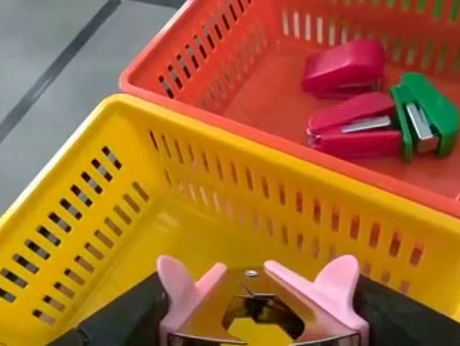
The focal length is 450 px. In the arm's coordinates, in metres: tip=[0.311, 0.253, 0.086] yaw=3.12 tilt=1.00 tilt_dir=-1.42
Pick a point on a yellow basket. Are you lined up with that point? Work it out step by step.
Yellow basket: at (51, 248)
Where the gripper would land if lowered straight down: (260, 303)
Error right in the image ≈ -0.090 m
Error up in the image ≈ 0.051 m
Image right, in the arm's axes = (cos(yaw), sin(yaw)) = (cos(3.12), sin(3.12)) = (-1.000, 0.022)
Image up, in the arm's axes = (-sin(yaw), cos(yaw)) = (-0.022, -1.000)
Move = error right × image right + error up × image up = -0.090 × (-1.000, 0.022) + 0.051 × (-0.022, -1.000) = (0.089, -0.053) m
New position = tip + move = (0.311, 0.253) + (0.089, -0.053) = (0.400, 0.200) m
Distance to move = √(0.089² + (-0.053)²) = 0.104 m
Lined up (within 0.02 m)? 0.104 ≥ 0.02, so no
